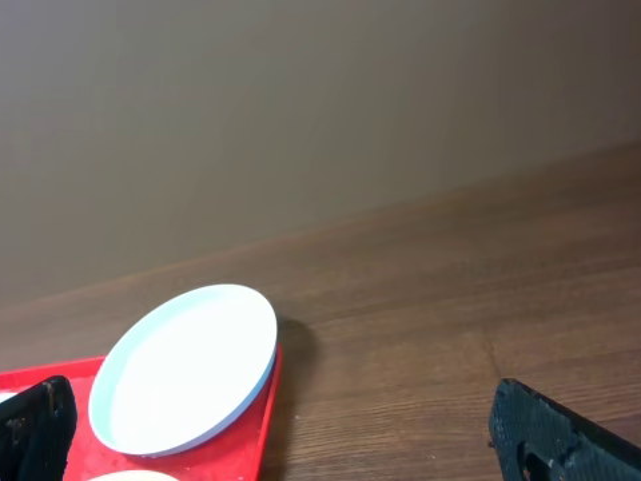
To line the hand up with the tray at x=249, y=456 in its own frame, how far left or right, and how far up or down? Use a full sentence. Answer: It's 25 mm left and 198 mm down in the gripper's frame.
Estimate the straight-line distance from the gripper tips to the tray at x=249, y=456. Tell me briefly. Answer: 246 mm away.
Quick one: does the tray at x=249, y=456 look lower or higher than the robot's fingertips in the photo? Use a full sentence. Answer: In the photo, the tray at x=249, y=456 appears lower than the robot's fingertips.
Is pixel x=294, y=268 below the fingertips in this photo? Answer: No.
